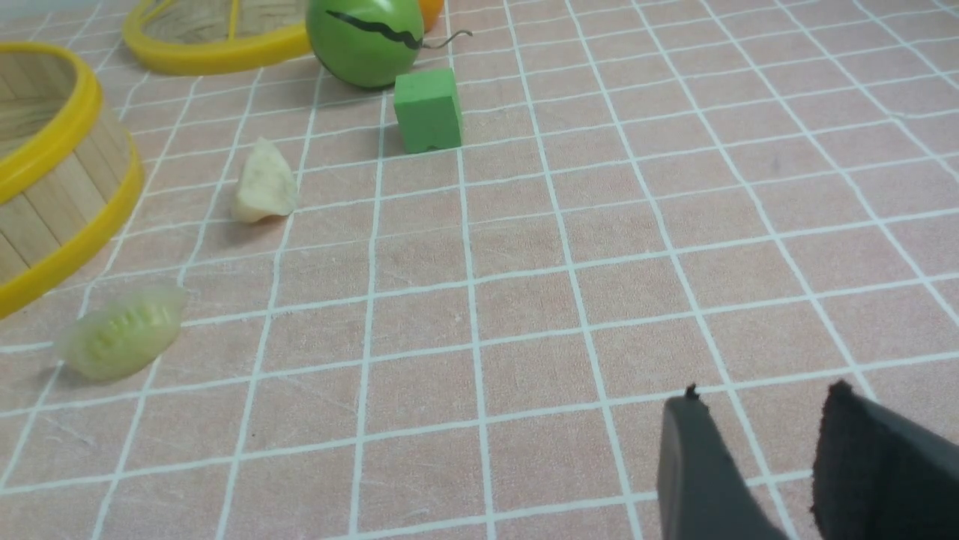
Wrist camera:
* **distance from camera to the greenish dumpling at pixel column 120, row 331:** 303 mm
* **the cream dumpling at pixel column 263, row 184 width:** 32 mm
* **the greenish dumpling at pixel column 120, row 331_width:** 33 mm
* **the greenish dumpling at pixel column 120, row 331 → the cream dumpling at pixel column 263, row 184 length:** 114 mm
